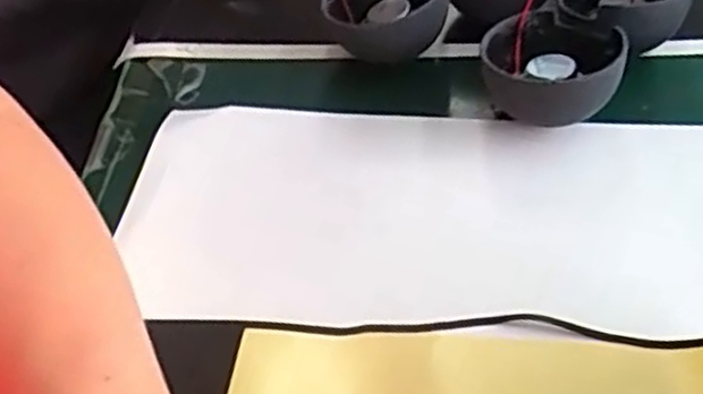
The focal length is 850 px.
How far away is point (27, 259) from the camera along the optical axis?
27.3 centimetres

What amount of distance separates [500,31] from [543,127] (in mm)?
48

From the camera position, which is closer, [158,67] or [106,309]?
[106,309]

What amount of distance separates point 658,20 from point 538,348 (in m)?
0.17

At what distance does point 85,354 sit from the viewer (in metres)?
0.25

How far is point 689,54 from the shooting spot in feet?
1.38

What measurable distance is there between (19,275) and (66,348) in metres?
0.03

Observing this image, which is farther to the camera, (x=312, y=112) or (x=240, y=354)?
(x=312, y=112)

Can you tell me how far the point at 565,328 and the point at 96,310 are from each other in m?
0.16

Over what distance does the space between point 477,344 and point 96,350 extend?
13.2 centimetres

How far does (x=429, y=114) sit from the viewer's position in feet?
1.28

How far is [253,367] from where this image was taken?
0.30m

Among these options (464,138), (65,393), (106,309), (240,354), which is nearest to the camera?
(65,393)

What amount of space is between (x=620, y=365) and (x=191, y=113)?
226 mm

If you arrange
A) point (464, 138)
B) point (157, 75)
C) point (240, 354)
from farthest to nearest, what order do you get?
point (157, 75), point (464, 138), point (240, 354)

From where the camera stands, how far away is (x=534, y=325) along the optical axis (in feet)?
1.01

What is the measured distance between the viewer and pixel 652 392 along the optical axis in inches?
11.08

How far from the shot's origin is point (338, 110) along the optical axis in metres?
0.40

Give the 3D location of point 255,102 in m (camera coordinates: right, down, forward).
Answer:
(-0.046, -0.045, 0.408)

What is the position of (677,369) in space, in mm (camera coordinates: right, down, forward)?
(112, 59, 287)

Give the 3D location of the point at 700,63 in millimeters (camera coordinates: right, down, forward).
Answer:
(171, -65, 413)

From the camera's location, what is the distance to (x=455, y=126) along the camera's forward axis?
38.8 centimetres

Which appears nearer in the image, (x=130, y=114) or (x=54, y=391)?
(x=54, y=391)
